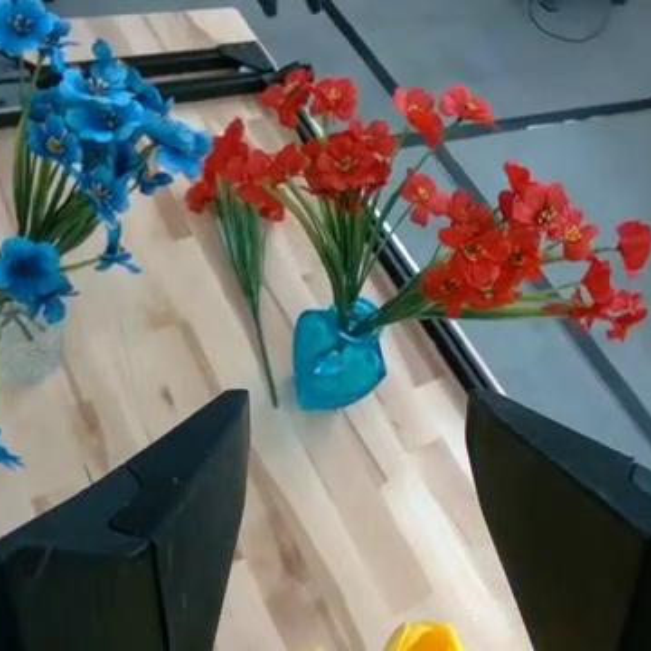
Counting the blue vase and the blue flower @ <4, 35>, how many lie further left in the image than the blue flower @ <4, 35>: none or one?
Answer: none
Starting at the camera, which would the arm touch after the longer straight move, the blue vase or the blue flower @ <4, 35>?
Answer: the blue vase
Suppose the blue vase is pushed on its left side, camera view. Does it slide toward the blue flower @ <4, 35>?
Answer: no
If a depth image from this camera shows near things brighter, would the blue flower @ <4, 35> appear brighter than the blue vase?
Answer: yes
